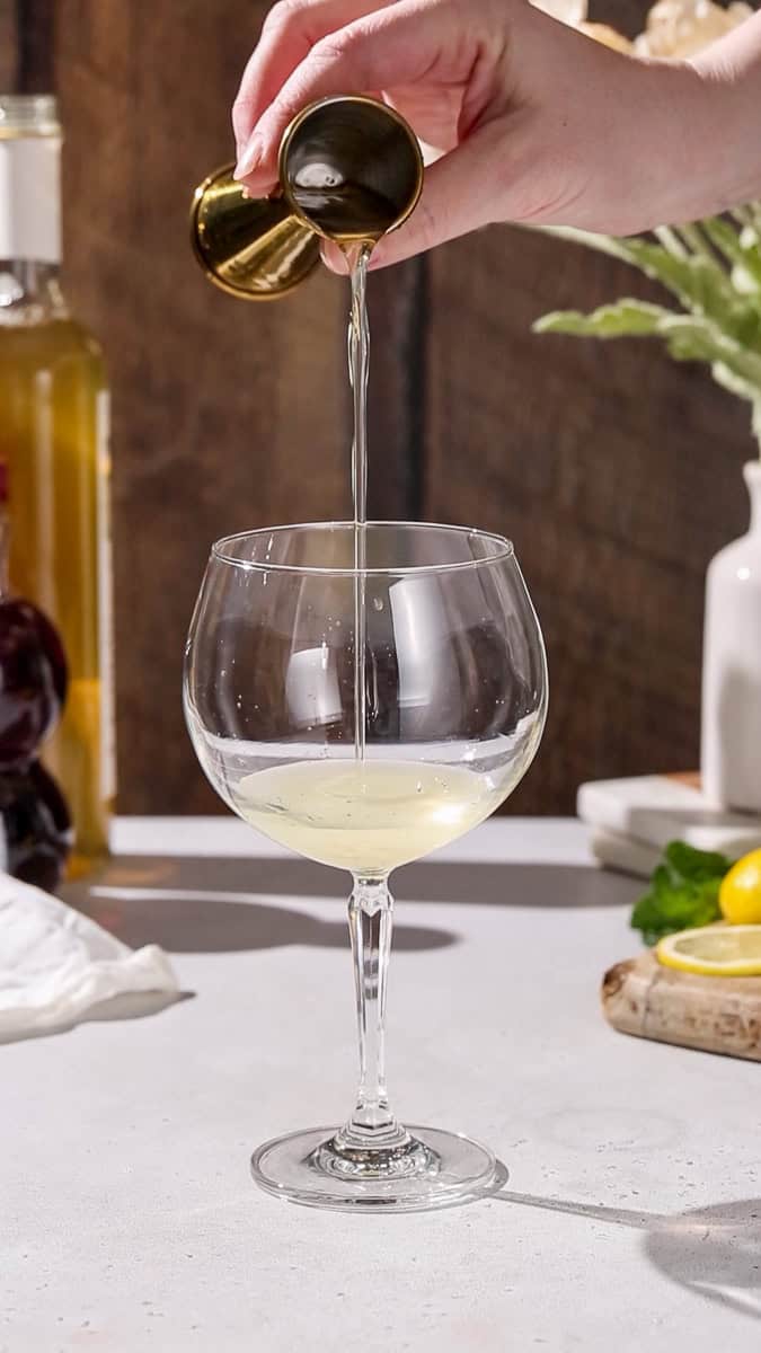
Operator: How far is the gold jigger seen at (310,197) from the wine glass seen at (369,798)?
Robot: Around 171 millimetres
Operator: What depth would a depth sensor at the camera report for the wine glass?
Robot: Around 826 millimetres
Operator: I'm wondering how far the surface at (719,1148) is from the surface at (688,951).
Robot: Around 113 millimetres
Operator: depth from camera for the gold jigger
Robot: Around 861 millimetres
Operator: Who is nearer to the camera, the surface at (65,555) or the surface at (688,951)?
Robot: The surface at (688,951)
Operator: Estimate the camera's range to the surface at (339,544).
Robot: Around 871 millimetres
